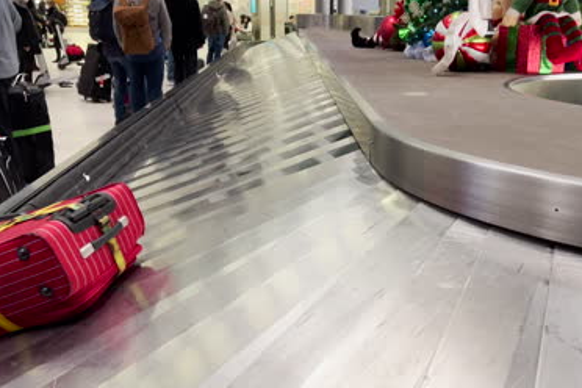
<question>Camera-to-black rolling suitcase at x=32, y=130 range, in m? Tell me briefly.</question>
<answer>Depth: 4.7 m.</answer>
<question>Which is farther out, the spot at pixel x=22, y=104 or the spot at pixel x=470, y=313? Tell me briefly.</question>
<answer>The spot at pixel x=22, y=104 is farther.</answer>
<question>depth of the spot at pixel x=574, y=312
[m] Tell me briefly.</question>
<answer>2.5 m, roughly.</answer>
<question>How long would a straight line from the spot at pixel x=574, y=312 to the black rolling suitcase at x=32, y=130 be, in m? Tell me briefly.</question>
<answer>About 3.5 m.</answer>
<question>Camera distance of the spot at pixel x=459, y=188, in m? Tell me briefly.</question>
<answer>2.9 m or so.</answer>
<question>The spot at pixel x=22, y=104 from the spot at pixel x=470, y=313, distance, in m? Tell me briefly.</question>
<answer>Somewhere around 3.2 m.</answer>
